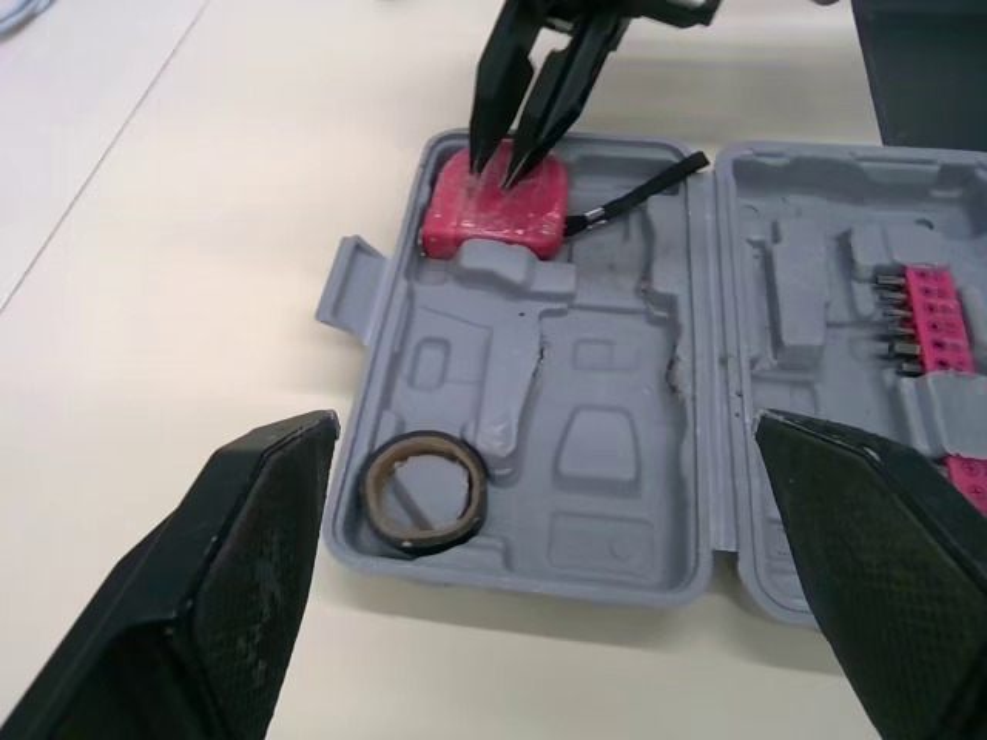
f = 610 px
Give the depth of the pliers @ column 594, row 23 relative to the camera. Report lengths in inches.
8.9
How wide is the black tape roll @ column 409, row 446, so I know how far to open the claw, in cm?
4.1
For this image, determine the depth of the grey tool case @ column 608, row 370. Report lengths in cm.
23.3
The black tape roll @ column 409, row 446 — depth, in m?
0.210
